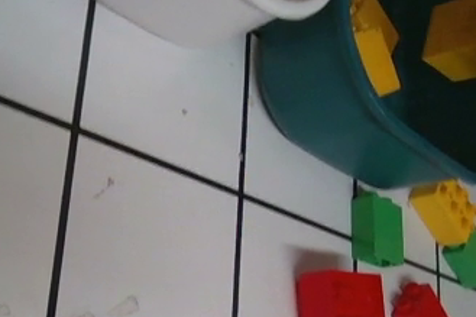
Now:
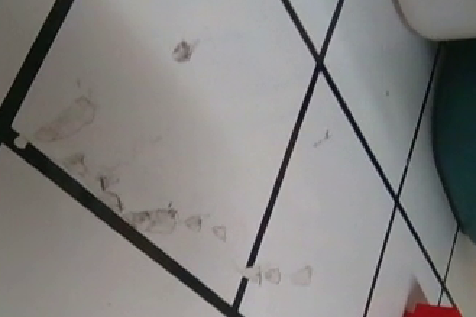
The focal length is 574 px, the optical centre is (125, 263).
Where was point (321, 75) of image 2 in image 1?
[82, 138]
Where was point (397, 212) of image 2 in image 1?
[245, 203]
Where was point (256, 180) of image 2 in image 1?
[30, 253]
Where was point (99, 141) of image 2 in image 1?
out of view
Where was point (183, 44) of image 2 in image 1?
out of view
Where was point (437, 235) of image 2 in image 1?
[323, 198]
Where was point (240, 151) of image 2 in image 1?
[1, 239]
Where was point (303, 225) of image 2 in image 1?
[108, 265]
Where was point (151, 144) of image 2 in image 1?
out of view
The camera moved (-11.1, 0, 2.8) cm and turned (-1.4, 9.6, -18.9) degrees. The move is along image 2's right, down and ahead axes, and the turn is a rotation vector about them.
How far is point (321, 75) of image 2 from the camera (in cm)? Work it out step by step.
Same point in image 1: (82, 138)
Lens distortion: small
Without the rotation = (82, 138) rotated by (1.4, -9.6, 18.9) degrees = (31, 97)
Disparity in x = 31 - 321 = -290 px
Pixels from centre = 31 - 125 = -94 px
Depth = (focal length * move right - pixels from centre * move ahead) / disparity = (574 * (-11.1) - (-94) * 2.8) / (-290) = (-6371.4 - (-263.2)) / (-290) = -6108.2 / (-290) = 21.1 cm
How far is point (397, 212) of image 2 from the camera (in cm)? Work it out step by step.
Same point in image 1: (245, 203)
Lens distortion: small
Without the rotation = (245, 203) rotated by (1.4, -9.6, 18.9) degrees = (164, 216)
Disparity in x = 164 - 397 = -233 px
Pixels from centre = 164 - 125 = 39 px
Depth = (focal length * move right - pixels from centre * move ahead) / disparity = (574 * (-11.1) - 39 * 2.8) / (-233) = (-6371.4 - 109.2) / (-233) = -6480.6 / (-233) = 27.8 cm
